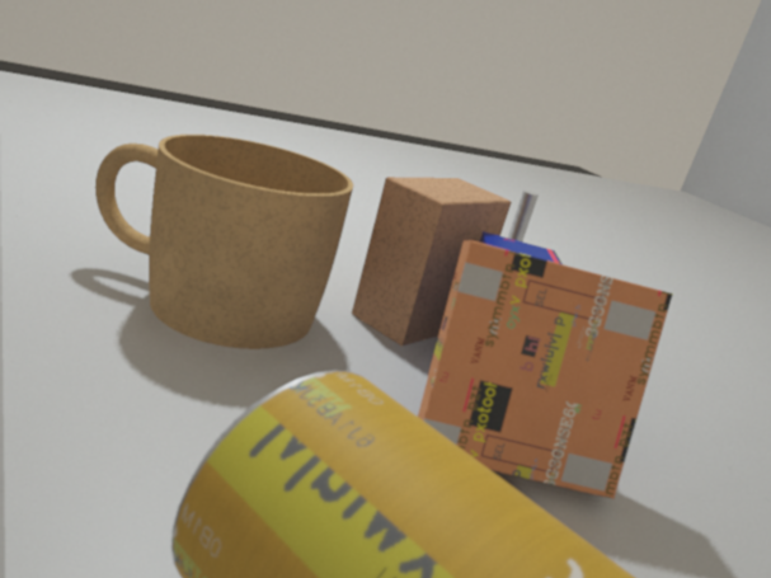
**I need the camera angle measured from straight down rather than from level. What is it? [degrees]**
69 deg

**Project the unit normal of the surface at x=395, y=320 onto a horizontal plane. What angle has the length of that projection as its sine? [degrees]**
90 deg

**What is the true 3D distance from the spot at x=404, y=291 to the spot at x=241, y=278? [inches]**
3.8 in

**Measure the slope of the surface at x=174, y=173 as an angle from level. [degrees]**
90 deg

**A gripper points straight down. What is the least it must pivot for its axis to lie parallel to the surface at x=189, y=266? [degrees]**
3 deg

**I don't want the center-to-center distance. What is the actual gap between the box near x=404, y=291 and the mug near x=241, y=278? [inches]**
0.9 in

